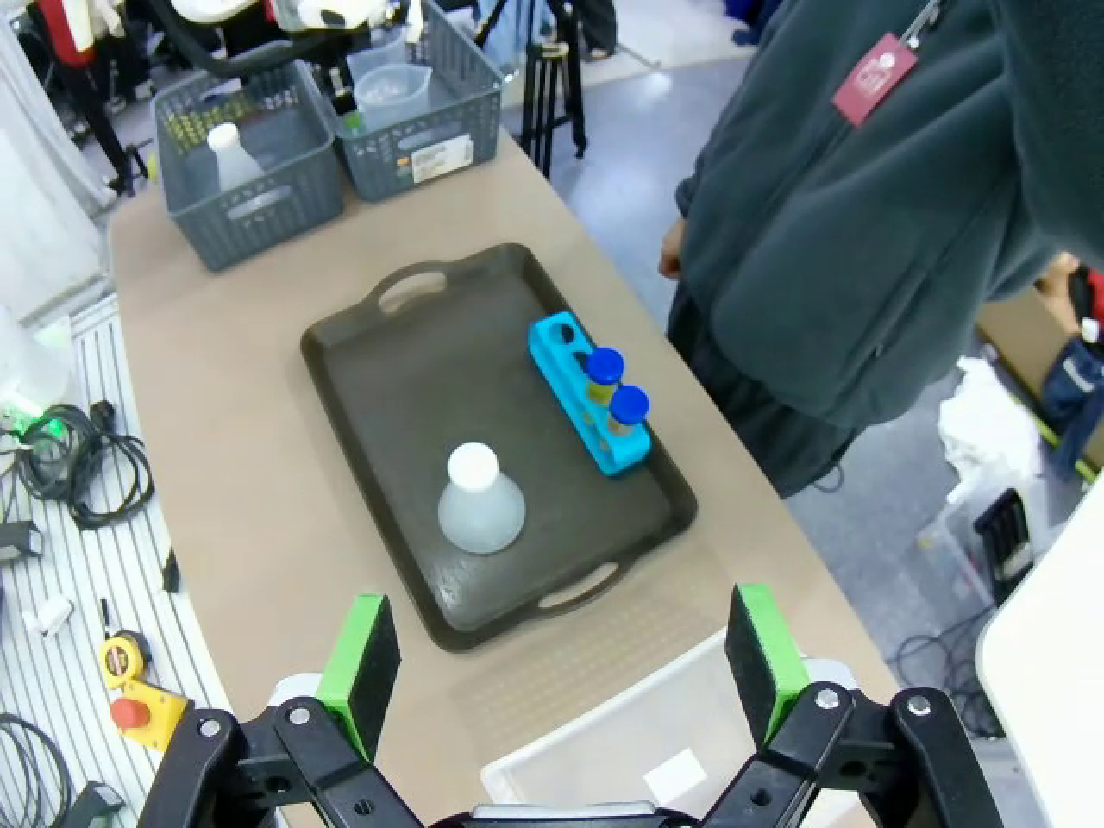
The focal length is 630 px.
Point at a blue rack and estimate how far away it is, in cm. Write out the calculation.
Pixel: (561, 349)
Edge pixels: (543, 320), (633, 465)
Apparent size = sqrt((633 - 543)^2 + (465 - 320)^2) = 171 px
Real size ≈ 17.5 cm
Depth = focal length * real size / apparent size = 630 * 17.5 / 171 = 64.5 cm
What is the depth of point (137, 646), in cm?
62.4
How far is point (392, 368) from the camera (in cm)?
67.1
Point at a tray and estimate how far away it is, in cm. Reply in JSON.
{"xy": [423, 370], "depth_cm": 67.2}
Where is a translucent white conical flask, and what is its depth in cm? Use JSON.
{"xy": [480, 508], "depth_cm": 52.3}
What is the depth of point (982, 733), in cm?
132.2
